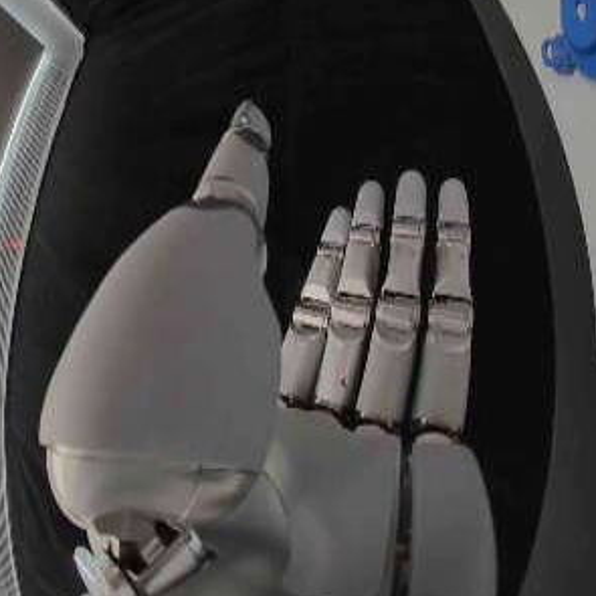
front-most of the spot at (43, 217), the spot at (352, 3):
spot at (352, 3)
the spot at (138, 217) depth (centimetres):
69.1
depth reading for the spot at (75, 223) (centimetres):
76.9
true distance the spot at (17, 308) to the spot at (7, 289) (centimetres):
9.2
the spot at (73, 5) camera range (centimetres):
75.1
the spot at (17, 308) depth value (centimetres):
85.1
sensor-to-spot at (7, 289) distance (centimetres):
82.4
